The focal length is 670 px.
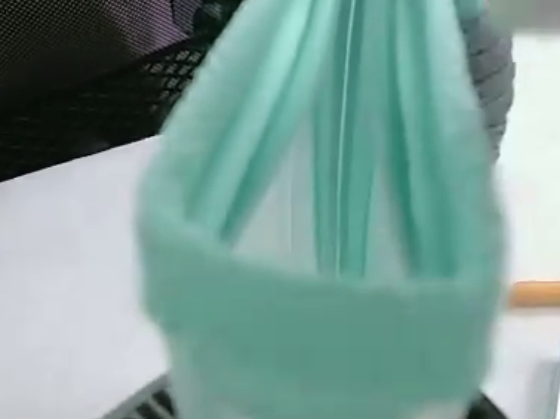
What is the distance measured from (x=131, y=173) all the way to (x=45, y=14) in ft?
1.051

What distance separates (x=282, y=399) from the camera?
11.4cm

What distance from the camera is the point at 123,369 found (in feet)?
1.000

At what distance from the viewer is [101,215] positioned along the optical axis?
392 mm

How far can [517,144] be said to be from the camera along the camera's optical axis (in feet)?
1.437

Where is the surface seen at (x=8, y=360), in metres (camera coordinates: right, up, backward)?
(-0.129, -0.072, -0.316)

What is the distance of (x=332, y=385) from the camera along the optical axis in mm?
111

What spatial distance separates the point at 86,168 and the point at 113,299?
122 millimetres

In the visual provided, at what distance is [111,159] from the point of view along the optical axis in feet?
1.423

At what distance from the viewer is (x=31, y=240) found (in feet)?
1.251

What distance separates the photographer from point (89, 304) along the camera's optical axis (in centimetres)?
33.8

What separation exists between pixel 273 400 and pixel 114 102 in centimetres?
65.2

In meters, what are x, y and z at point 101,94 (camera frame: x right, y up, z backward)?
(-0.195, 0.126, -0.735)

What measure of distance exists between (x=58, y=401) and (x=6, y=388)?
2.8cm

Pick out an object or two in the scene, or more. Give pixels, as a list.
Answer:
- green pouch (322, 258)
